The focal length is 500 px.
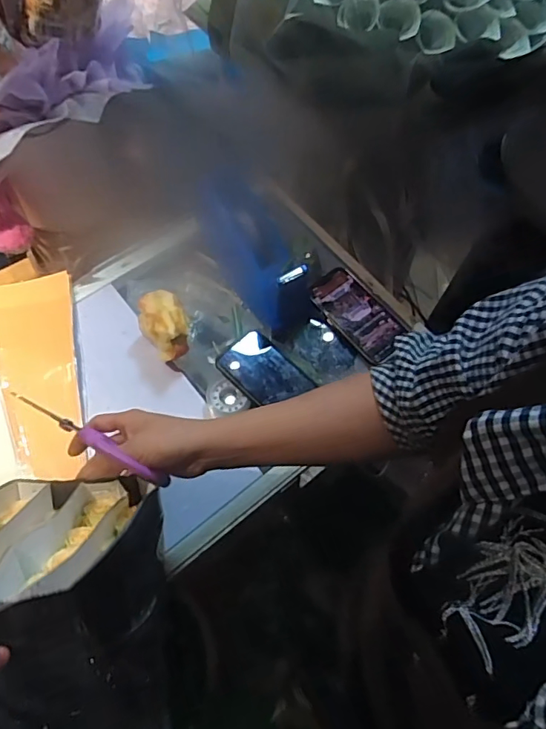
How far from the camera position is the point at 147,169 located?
1.000m

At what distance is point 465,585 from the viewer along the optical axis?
27.4 centimetres

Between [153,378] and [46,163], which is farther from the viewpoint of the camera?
[46,163]

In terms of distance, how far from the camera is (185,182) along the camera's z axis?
41.39 inches

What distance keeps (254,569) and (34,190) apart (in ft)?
3.070

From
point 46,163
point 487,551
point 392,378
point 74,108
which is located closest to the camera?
point 487,551

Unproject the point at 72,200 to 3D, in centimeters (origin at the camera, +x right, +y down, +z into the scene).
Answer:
(-40.8, -33.3, 101.0)

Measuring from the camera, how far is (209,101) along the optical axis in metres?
0.912

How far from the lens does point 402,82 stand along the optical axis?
0.533 metres

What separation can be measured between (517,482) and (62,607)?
0.325 metres

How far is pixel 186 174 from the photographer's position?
1.035 meters

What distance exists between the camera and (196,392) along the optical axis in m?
0.634

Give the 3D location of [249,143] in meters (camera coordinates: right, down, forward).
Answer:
(-0.048, -0.449, 1.010)

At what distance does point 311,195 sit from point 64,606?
0.682 meters

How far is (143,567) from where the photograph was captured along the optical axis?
44.9 centimetres

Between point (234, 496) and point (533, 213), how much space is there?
716mm

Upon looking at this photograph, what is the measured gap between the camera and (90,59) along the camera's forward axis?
80.6 centimetres

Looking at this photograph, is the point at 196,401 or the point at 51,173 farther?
the point at 51,173

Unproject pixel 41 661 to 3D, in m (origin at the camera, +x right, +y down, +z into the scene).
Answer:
(-0.161, 0.206, 0.345)

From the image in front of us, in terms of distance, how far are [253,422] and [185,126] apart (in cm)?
72.5

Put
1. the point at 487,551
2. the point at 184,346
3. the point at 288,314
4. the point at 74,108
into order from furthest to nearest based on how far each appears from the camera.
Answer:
the point at 74,108 → the point at 288,314 → the point at 184,346 → the point at 487,551

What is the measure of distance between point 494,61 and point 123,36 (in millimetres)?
613

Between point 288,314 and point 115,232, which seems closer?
point 288,314
